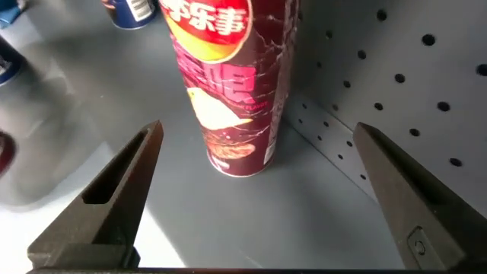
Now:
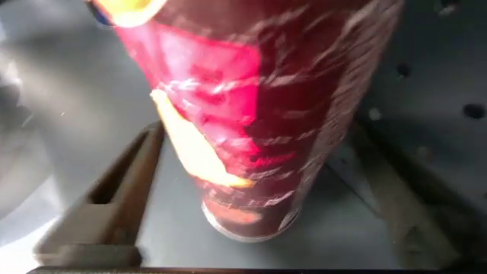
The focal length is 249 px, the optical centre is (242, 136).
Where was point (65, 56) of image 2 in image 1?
[94, 54]
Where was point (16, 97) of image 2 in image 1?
[63, 86]
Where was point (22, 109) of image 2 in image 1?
[70, 96]
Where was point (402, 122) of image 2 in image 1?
[326, 94]
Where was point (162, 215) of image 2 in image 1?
[185, 163]
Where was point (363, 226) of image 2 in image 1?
[315, 163]
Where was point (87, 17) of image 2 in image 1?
[105, 20]
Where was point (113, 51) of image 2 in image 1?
[132, 49]
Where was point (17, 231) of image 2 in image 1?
[87, 177]
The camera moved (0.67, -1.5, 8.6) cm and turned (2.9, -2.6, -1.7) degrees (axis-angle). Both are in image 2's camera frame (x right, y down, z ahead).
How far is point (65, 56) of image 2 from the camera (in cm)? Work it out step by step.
Same point in image 1: (94, 54)
Lens distortion: small
With the camera's turn undone = (94, 54) rotated by (-2.9, 2.6, 1.7) degrees = (113, 66)
Disparity in x = 113 - 65 = 48 px
Pixels from centre = 113 - 242 = -129 px
Depth = (focal length * move right - pixels from centre * move ahead) / disparity = (249 * 0.67 - (-129) * 8.6) / 48 = (166.83 - (-1109.4)) / 48 = 1276.23 / 48 = 26.6 cm
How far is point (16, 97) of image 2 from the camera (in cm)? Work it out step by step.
Same point in image 1: (63, 86)
Lens distortion: small
With the camera's turn undone = (63, 86) rotated by (-2.9, 2.6, 1.7) degrees = (82, 95)
Disparity in x = 82 - 16 = 66 px
Pixels from centre = 82 - 242 = -160 px
Depth = (focal length * move right - pixels from centre * move ahead) / disparity = (249 * 0.67 - (-160) * 8.6) / 66 = (166.83 - (-1376)) / 66 = 1542.83 / 66 = 23.4 cm
